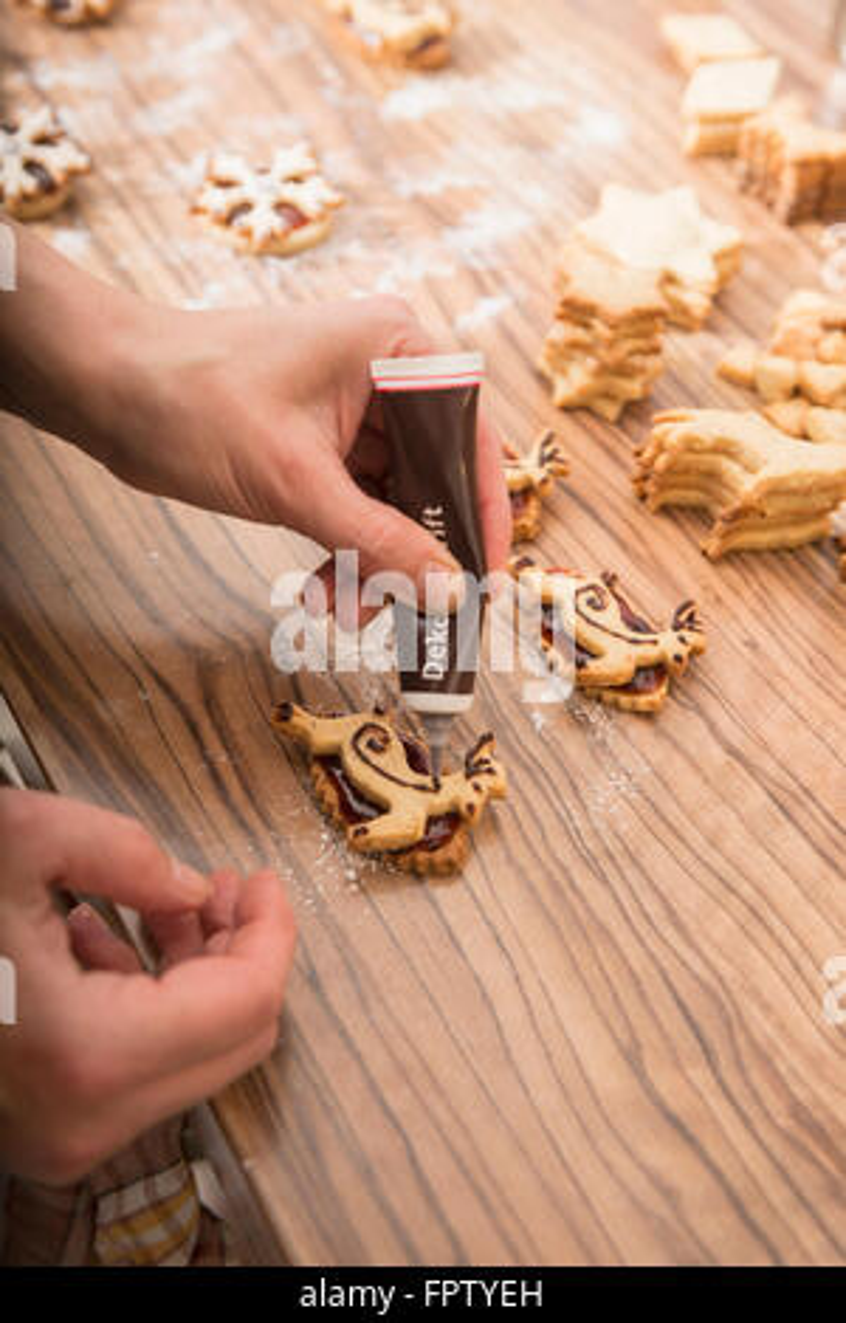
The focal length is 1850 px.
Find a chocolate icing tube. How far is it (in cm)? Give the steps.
Position in the image: (449, 517)
Endpoints: (432, 359), (438, 771)
Apparent size = √((438 - 432)² + (771 - 359)²) = 412 px
Actual size ≈ 11.4 cm
Depth = focal length · actual size / apparent size = 1850 · 11.4 / 412 = 51.2 cm
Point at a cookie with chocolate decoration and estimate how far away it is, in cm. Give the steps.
Position in the image: (393, 788)
Endpoints: (274, 720), (469, 830)
Apparent size = √((469 - 274)² + (830 - 720)²) = 224 px
Actual size ≈ 6.4 cm
Depth = focal length · actual size / apparent size = 1850 · 6.4 / 224 = 52.9 cm
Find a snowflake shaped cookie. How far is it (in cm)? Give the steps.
Position in the image: (269, 201)
Endpoints: (195, 201), (342, 204)
Apparent size = √((342 - 195)² + (204 - 201)²) = 147 px
Actual size ≈ 5.6 cm
Depth = focal length · actual size / apparent size = 1850 · 5.6 / 147 = 70.5 cm
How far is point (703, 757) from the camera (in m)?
0.555
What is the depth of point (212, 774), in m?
0.541
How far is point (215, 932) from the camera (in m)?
0.491
